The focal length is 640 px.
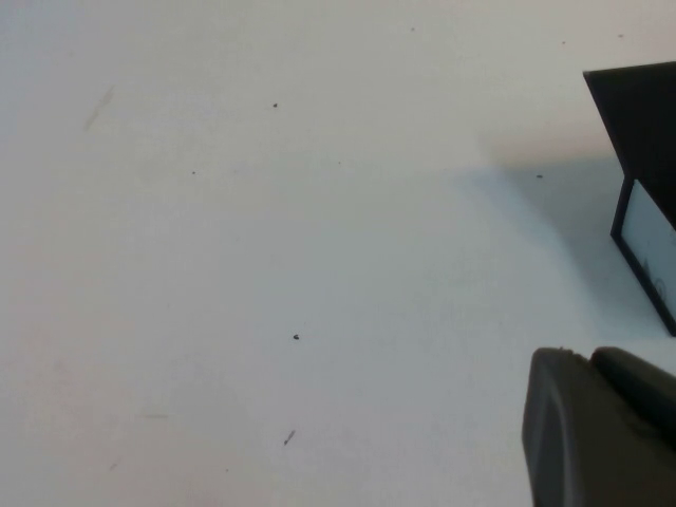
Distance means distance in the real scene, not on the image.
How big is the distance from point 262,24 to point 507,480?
0.464 meters

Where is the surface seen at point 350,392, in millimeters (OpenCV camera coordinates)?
(7, 59, 287)

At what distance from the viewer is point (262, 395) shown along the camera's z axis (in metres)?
0.293

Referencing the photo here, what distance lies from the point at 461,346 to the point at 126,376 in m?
0.162

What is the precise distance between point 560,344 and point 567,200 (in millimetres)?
101

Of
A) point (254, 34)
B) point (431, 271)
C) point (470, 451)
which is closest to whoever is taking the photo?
point (470, 451)

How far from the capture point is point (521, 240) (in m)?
0.338

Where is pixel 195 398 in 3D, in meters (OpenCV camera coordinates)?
(-0.064, 0.064, 0.298)

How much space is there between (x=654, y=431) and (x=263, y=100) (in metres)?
0.437

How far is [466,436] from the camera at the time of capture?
26.3 centimetres

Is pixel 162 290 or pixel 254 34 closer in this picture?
pixel 162 290

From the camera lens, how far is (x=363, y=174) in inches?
15.75

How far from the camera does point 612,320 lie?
0.958 ft

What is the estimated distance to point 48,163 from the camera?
0.462 m

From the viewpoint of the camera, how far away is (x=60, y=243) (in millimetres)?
395

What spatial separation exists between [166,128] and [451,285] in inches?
10.34

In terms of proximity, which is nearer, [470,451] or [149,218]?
[470,451]

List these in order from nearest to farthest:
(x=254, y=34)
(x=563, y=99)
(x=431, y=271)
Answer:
1. (x=431, y=271)
2. (x=563, y=99)
3. (x=254, y=34)

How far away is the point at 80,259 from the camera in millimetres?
382

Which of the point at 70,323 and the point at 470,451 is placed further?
the point at 70,323

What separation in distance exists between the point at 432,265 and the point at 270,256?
0.091 metres

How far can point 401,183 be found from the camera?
388 millimetres

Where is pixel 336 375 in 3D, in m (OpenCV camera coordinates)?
(0.001, 0.052, 0.294)
